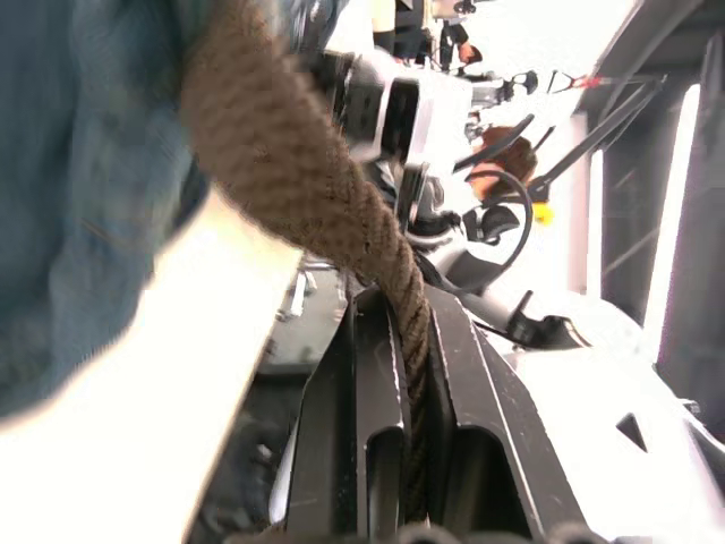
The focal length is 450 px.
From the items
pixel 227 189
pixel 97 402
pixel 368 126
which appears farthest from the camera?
pixel 368 126

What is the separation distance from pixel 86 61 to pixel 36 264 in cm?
6.1

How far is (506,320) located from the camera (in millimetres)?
390

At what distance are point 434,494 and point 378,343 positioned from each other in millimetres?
24

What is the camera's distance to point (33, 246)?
4.73 inches

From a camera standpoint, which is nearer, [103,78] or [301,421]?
[301,421]

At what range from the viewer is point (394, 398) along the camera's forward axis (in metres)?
0.061

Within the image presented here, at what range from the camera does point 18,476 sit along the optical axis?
0.462ft

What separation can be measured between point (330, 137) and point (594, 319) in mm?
352

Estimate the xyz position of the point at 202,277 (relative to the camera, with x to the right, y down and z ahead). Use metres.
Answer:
(-0.087, 0.003, 0.242)

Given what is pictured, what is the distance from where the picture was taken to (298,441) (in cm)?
6.1

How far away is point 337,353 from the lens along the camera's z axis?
7.0cm

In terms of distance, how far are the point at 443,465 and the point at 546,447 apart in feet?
0.047

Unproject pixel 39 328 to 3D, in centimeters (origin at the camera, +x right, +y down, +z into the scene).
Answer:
(-9.6, 1.7, 13.1)

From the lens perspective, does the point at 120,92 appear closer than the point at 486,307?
Yes

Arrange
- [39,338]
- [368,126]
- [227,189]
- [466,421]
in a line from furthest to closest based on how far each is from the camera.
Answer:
[368,126], [39,338], [227,189], [466,421]

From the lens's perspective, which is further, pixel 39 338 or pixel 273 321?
pixel 273 321

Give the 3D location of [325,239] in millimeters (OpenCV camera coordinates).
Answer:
(-6, -5, 75)

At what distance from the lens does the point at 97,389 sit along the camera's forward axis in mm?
170

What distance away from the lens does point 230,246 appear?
27.1 cm

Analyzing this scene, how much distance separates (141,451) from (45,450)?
0.165 ft

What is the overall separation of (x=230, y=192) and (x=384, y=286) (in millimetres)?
32

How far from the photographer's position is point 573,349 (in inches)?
13.38
